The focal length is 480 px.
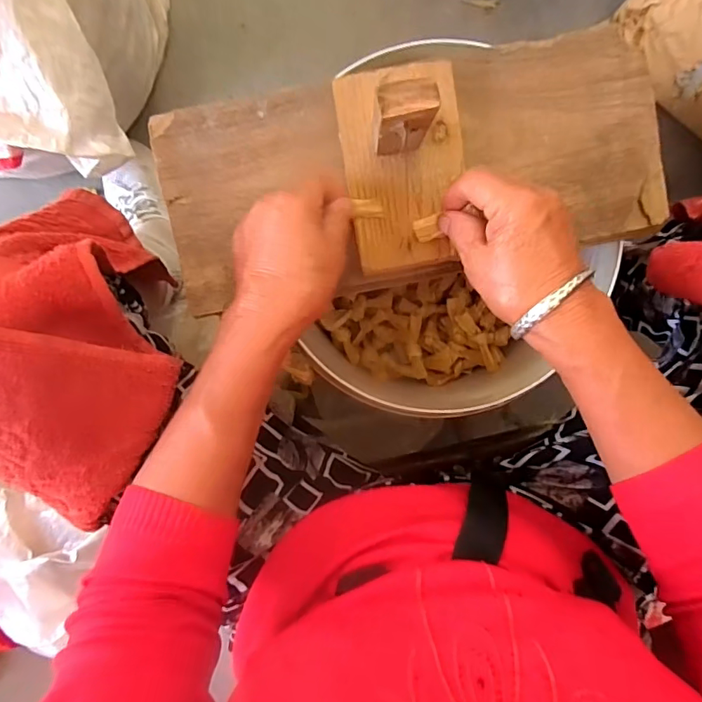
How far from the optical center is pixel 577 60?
372mm

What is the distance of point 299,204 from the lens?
1.010ft

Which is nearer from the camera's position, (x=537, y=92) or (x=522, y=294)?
(x=522, y=294)

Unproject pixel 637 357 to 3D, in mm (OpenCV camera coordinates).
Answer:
(175, 4, 281)

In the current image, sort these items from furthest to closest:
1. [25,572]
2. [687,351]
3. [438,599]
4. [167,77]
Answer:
1. [167,77]
2. [25,572]
3. [687,351]
4. [438,599]

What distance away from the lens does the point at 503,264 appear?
295mm

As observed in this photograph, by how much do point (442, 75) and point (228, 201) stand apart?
0.189 meters

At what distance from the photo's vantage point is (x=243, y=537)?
1.257 ft

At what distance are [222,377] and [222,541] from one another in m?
0.111

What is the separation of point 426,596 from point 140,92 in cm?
65.6

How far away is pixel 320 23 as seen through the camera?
71.3cm

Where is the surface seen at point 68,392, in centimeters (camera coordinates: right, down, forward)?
(-16.5, 2.5, 29.3)

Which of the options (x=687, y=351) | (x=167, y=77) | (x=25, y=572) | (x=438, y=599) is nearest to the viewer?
(x=438, y=599)

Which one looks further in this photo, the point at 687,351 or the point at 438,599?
the point at 687,351

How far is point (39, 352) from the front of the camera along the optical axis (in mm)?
284

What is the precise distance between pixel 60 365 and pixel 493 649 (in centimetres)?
28.6

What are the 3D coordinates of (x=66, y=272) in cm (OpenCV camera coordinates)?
(-16.4, -4.5, 29.3)

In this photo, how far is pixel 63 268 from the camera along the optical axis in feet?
0.961

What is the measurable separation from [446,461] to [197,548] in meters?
0.303

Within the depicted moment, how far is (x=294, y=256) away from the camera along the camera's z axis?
1.002ft

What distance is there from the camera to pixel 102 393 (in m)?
0.305

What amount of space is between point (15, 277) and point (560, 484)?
0.420m

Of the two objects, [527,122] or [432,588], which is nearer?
[432,588]
